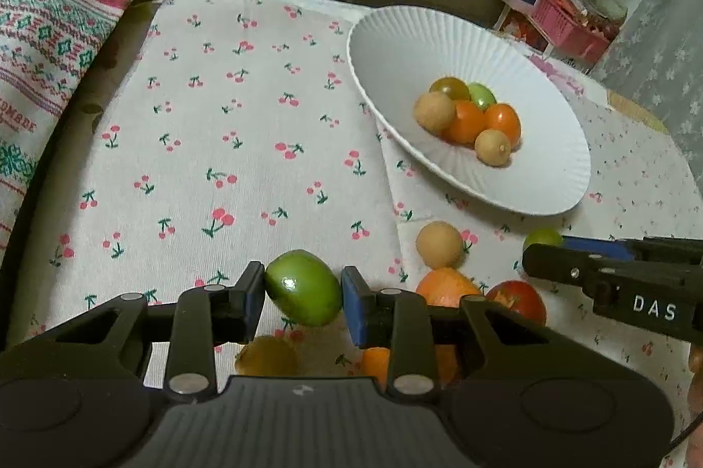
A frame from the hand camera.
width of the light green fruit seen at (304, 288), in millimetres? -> 34 mm
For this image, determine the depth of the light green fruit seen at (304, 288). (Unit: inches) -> 5.5 in
